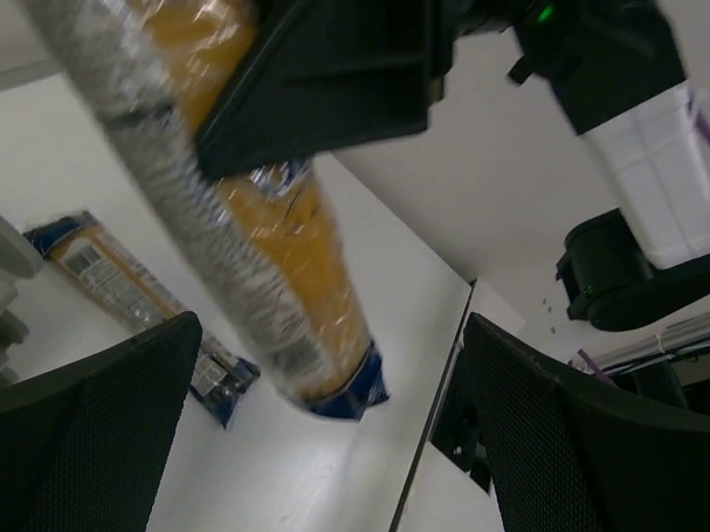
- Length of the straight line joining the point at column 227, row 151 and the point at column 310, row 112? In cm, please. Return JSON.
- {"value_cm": 3.0}
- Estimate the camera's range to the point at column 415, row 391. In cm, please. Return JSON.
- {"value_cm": 68.7}
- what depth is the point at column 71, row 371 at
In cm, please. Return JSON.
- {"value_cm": 9.3}
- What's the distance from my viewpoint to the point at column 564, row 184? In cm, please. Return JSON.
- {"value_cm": 75.7}
